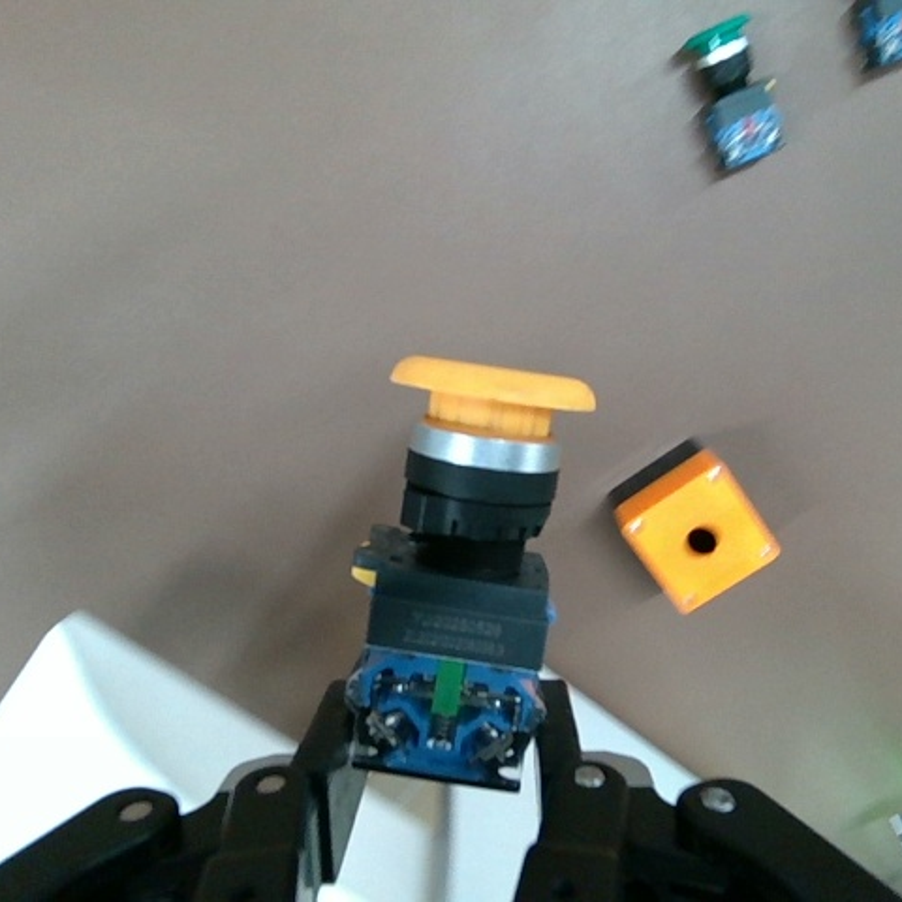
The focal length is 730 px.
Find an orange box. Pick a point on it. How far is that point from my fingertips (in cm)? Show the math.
Where the fingertips would meet: at (446, 718), depth ≈ 16.4 cm
Orange box: at (688, 521), depth ≈ 46.0 cm
Forward = object depth − fingertip depth = 46.0 − 16.4 = 29.6 cm
Right of the fingertips ≈ 13.3 cm
Down from the fingertips ≈ -1.7 cm
Distance = √(forward² + right² + down²) = √(29.6² + 13.3² + (-1.7)²) = 32.5 cm
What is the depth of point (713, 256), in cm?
47.2
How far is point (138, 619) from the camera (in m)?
0.551
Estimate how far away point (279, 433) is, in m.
0.507
